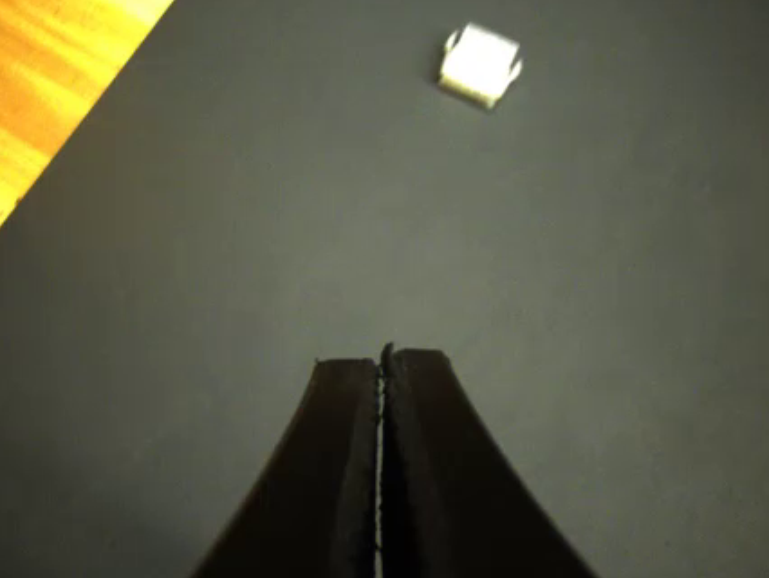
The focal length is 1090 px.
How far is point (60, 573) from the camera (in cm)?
31.0
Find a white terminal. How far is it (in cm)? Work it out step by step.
Location: (481, 65)
Opposite edges: (444, 47), (514, 80)
Span in the image = sqrt((514 - 444)^2 + (80 - 47)^2) = 77 px
Actual span: about 2.6 cm
Depth = focal length * actual span / span in the image = 1090 * 2.6 / 77 = 36.8 cm
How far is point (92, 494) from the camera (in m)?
0.32
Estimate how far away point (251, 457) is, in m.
0.33
